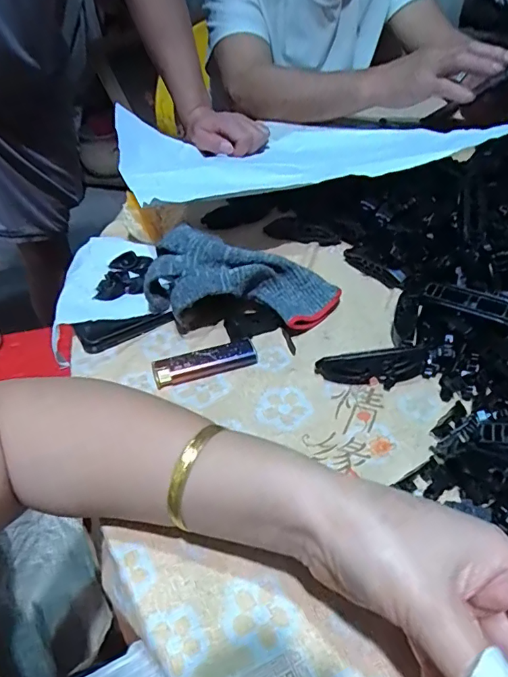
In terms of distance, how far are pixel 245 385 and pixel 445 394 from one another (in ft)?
0.487

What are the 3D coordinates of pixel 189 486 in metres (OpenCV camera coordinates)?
(-0.032, 0.072, 0.242)

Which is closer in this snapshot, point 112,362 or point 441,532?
point 441,532

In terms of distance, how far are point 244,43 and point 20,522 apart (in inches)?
32.71

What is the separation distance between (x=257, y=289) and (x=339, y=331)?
0.254 ft

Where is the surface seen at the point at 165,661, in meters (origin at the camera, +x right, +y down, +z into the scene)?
(-0.044, 0.160, 0.245)

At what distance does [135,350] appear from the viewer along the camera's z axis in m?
0.405

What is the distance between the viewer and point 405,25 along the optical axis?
97.6 cm

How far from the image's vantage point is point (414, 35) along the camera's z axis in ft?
3.246

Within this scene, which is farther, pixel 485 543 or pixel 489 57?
pixel 489 57

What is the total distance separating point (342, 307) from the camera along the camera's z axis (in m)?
0.442

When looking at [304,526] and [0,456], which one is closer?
[304,526]

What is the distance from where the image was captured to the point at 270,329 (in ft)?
1.365

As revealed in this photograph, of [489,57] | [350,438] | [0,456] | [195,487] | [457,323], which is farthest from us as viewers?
[489,57]

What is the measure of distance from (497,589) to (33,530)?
1.921ft

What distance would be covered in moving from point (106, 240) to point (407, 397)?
33.1 centimetres

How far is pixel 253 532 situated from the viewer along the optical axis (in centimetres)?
23.7

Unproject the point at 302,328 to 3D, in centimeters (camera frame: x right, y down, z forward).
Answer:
(4.0, -0.8, 40.8)

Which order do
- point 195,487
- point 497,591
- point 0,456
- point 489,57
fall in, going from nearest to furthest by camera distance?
point 497,591, point 195,487, point 0,456, point 489,57

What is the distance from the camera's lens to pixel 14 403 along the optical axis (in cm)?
29.5

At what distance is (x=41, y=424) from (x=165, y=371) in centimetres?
10.8

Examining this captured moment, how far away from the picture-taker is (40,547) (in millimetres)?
632

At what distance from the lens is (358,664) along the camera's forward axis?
240mm
